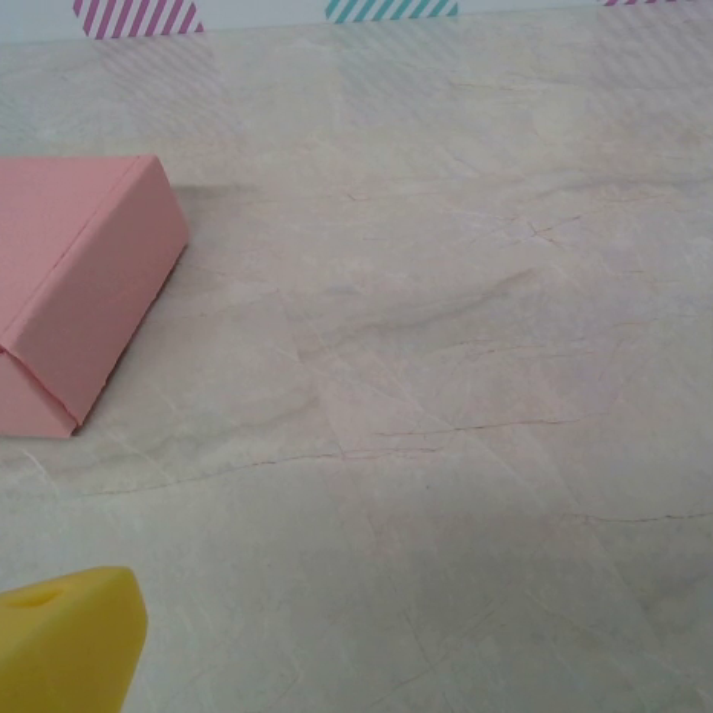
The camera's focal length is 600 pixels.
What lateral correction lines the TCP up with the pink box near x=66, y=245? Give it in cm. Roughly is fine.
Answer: Left 13 cm
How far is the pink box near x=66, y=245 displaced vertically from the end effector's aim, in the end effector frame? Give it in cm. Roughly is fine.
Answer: Up 2 cm
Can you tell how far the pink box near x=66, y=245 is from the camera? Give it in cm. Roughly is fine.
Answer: Roughly 20 cm
